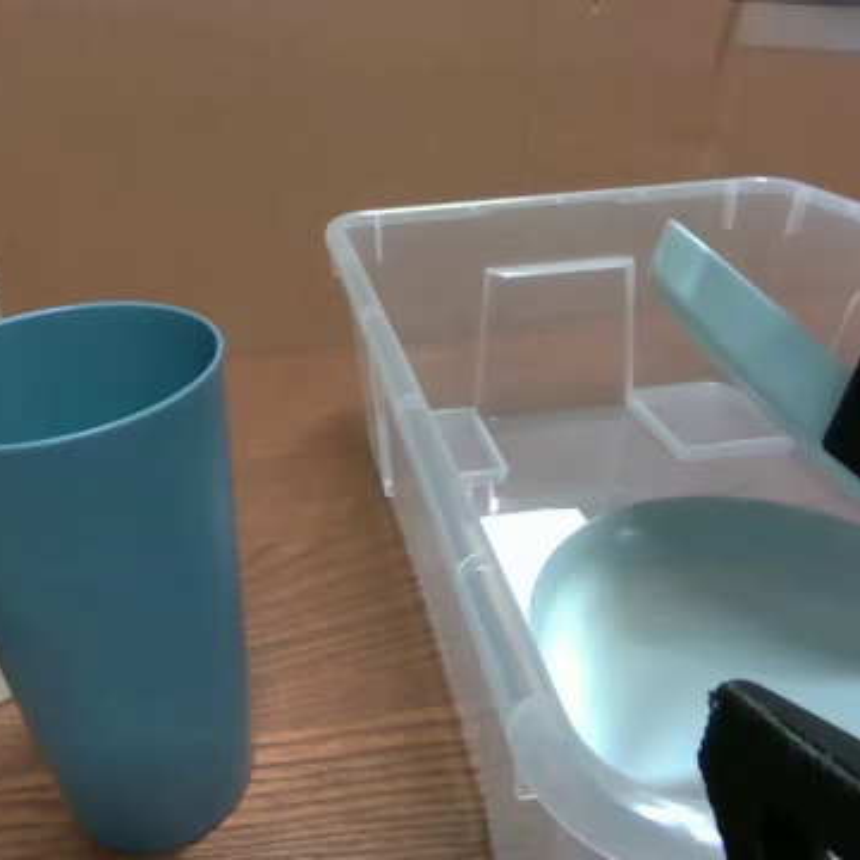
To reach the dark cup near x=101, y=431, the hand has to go left.
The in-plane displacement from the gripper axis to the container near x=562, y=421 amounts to 14.6 centimeters right and 13.7 centimeters down.
